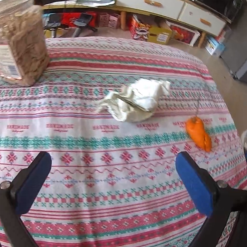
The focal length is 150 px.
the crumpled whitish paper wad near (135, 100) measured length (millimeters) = 91
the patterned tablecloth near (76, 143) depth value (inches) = 8
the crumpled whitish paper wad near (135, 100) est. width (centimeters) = 6
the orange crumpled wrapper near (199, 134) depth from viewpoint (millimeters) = 228
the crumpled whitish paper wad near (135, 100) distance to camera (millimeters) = 210
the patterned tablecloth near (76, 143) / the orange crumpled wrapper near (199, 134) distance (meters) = 0.20
